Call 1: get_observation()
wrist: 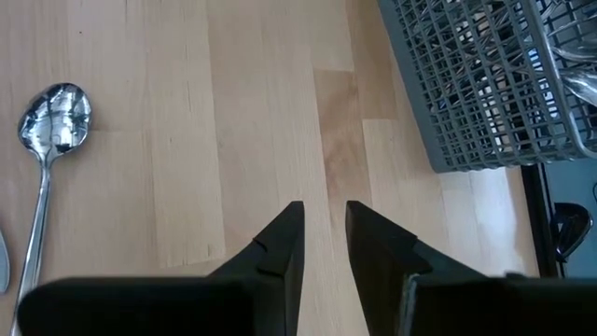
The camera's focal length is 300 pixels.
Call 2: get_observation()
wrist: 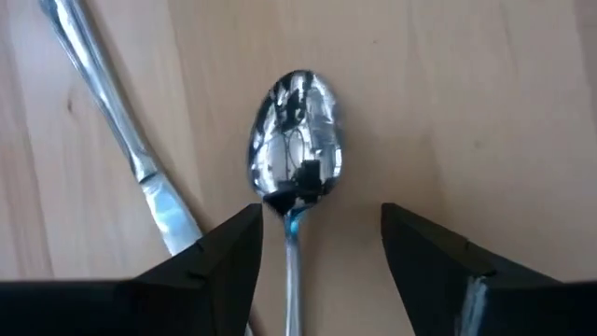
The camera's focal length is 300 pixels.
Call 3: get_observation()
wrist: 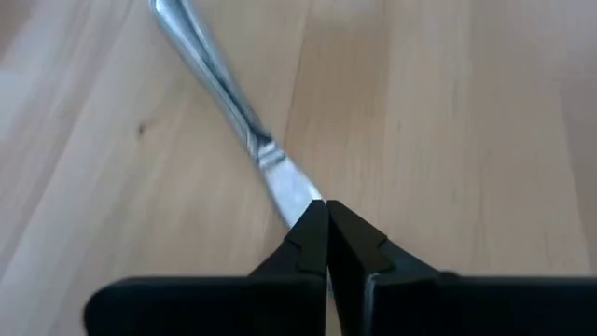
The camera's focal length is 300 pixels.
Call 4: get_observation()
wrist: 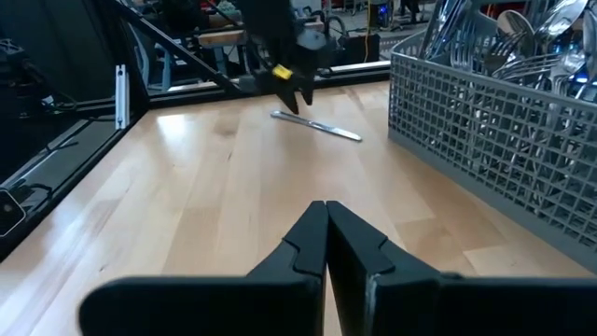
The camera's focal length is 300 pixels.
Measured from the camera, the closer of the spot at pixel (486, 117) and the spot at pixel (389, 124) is the spot at pixel (486, 117).
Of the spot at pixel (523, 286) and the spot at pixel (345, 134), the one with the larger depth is the spot at pixel (345, 134).
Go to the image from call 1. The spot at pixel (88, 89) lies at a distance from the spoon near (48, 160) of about 54 millimetres.
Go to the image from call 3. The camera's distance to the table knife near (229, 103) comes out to 140 millimetres.
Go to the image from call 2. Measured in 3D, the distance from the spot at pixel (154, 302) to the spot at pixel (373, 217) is 88 millimetres.
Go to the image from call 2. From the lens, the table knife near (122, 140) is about 141 millimetres away.
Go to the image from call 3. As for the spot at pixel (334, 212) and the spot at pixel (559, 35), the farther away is the spot at pixel (559, 35).
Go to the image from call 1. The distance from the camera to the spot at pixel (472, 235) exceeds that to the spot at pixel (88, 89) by 130 millimetres.
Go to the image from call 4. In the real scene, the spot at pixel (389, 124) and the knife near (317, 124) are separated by 127 millimetres, point to point.
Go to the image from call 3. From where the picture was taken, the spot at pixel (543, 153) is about 148 millimetres away.
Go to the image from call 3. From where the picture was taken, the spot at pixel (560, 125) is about 155 millimetres away.
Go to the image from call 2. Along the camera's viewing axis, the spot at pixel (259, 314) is 126 millimetres out.
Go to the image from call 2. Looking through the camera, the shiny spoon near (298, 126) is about 107 millimetres away.
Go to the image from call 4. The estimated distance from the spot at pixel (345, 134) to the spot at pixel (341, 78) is 291 millimetres.
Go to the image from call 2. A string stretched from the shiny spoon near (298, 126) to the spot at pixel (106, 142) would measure 100 millimetres.
